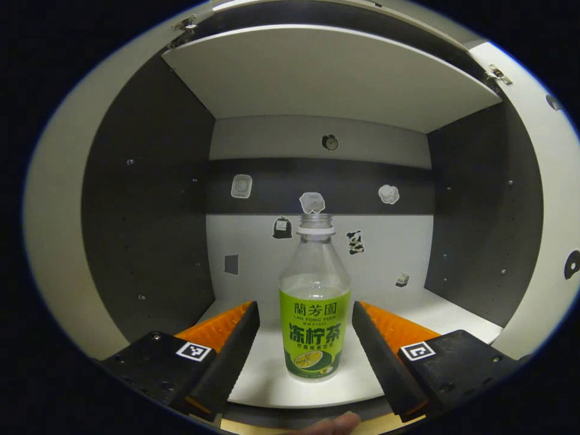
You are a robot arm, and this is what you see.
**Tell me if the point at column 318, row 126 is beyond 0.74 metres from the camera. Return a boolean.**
false

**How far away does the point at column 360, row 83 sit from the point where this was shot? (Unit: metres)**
around 0.210 metres

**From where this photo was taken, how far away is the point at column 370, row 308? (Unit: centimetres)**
around 12.1 centimetres

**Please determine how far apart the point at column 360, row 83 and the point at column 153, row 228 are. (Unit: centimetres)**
around 35.7 centimetres

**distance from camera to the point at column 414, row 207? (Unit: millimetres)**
around 341 millimetres

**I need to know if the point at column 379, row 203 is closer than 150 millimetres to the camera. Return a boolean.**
false

